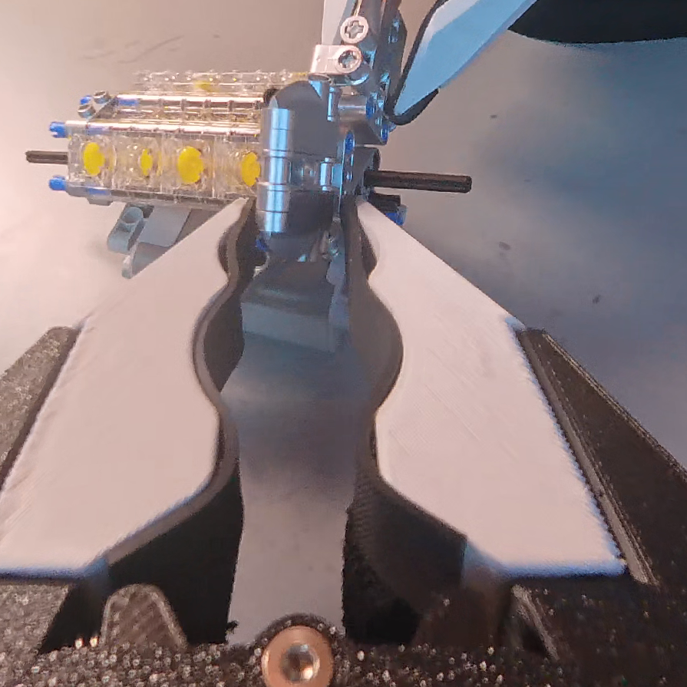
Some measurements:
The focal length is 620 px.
The camera's distance to point (90, 345) is greater than its distance to point (145, 590) by twenty-eight millimetres.
In the real scene, point (655, 33) and point (470, 461) are separated by two hundred seventy-one millimetres, point to point.
Point (73, 533) and point (254, 1) differ in depth, and the closer of them is point (73, 533).
Looking at point (655, 33) and point (470, 461), the one further back is point (655, 33).
